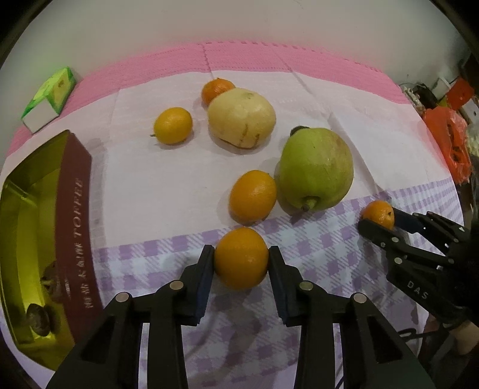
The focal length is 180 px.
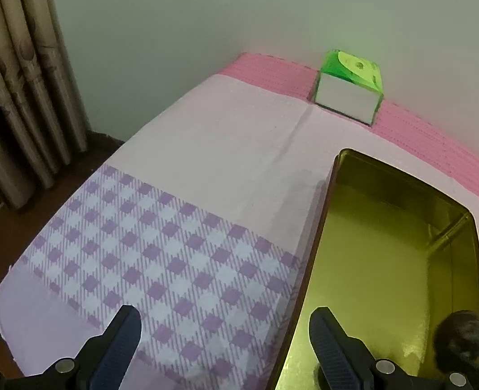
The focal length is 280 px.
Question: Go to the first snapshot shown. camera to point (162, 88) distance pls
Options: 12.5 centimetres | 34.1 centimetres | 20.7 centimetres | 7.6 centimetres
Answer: 20.7 centimetres

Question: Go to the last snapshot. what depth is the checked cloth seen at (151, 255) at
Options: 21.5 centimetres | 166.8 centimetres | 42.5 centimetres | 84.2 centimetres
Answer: 21.5 centimetres

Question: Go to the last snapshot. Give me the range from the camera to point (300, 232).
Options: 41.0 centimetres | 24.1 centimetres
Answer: 24.1 centimetres

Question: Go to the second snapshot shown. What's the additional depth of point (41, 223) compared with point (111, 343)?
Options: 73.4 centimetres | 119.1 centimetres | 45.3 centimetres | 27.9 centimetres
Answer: 73.4 centimetres

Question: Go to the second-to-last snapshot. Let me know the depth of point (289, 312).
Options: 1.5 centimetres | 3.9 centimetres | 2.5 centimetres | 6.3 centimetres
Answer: 6.3 centimetres

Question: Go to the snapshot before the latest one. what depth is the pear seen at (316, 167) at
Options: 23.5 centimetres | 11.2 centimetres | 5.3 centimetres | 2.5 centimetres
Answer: 11.2 centimetres

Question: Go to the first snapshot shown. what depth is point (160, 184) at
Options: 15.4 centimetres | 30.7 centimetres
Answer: 15.4 centimetres

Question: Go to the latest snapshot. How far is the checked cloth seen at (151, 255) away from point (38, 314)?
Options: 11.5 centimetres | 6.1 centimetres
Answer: 11.5 centimetres

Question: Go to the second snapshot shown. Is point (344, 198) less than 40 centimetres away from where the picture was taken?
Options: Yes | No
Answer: Yes

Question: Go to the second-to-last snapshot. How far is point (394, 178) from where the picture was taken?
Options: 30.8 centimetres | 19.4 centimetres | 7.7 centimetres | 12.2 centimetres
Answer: 19.4 centimetres

